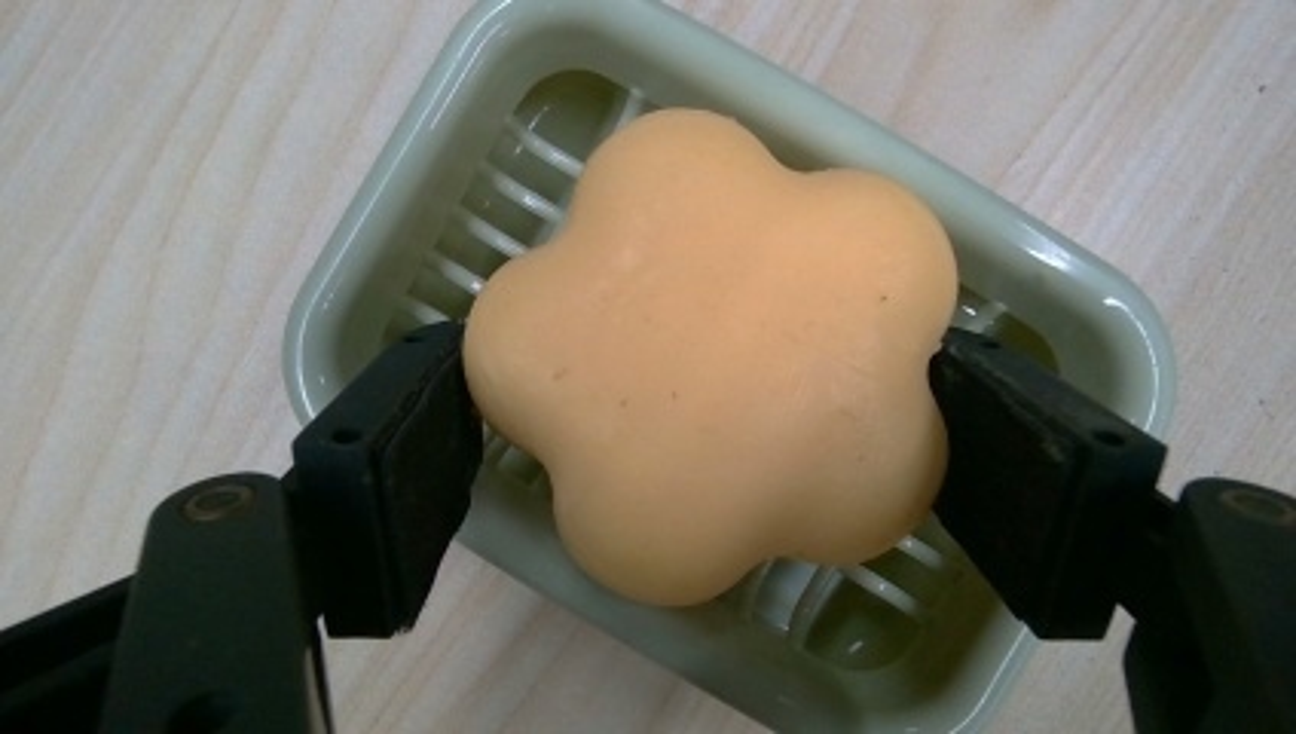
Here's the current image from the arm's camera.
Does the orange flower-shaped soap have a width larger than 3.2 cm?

yes

